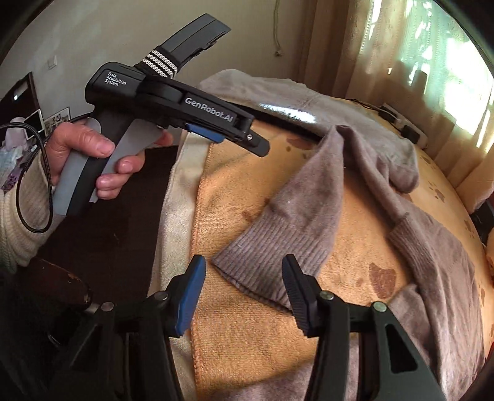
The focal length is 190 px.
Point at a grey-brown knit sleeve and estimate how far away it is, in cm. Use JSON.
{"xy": [309, 191], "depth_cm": 17.7}
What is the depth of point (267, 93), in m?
0.309
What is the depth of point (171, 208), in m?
0.175
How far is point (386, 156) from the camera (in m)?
0.219
